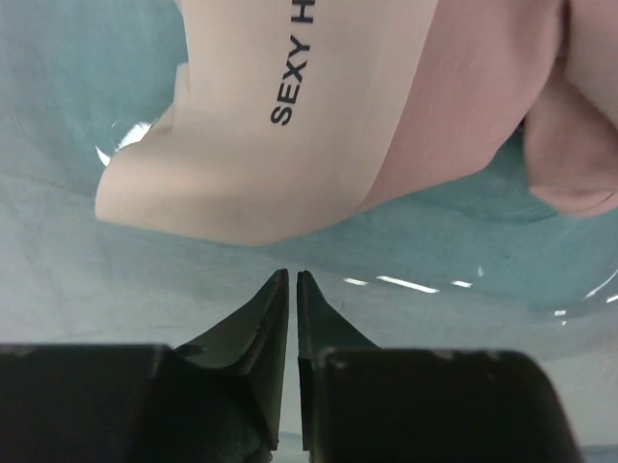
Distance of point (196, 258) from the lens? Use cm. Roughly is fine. 18 cm.
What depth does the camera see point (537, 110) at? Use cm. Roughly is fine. 12 cm.
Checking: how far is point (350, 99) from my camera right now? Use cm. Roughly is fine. 9 cm.
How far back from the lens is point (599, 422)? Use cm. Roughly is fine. 29 cm.
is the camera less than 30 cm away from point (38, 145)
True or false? True.
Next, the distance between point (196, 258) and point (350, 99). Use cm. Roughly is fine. 12 cm.
